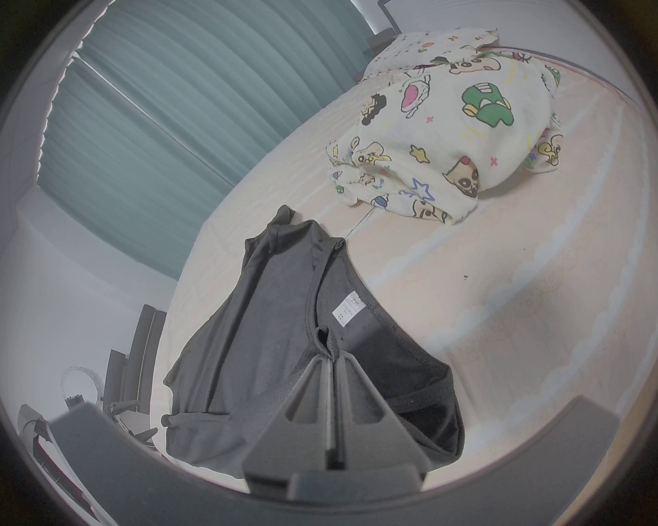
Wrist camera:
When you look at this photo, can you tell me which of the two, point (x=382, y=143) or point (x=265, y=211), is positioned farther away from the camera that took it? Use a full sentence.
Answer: As for point (x=382, y=143) and point (x=265, y=211), the farther away is point (x=265, y=211).
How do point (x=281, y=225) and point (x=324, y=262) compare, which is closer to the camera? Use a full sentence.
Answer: In the comparison between point (x=281, y=225) and point (x=324, y=262), the closer to the camera is point (x=324, y=262).
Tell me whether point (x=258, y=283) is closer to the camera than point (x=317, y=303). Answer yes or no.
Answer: No.
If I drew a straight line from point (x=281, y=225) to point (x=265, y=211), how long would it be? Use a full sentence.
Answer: The Euclidean distance from point (x=281, y=225) to point (x=265, y=211) measures 20.9 centimeters.
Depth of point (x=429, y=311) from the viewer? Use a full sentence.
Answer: The distance between the lens and point (x=429, y=311) is 12.9 centimeters.
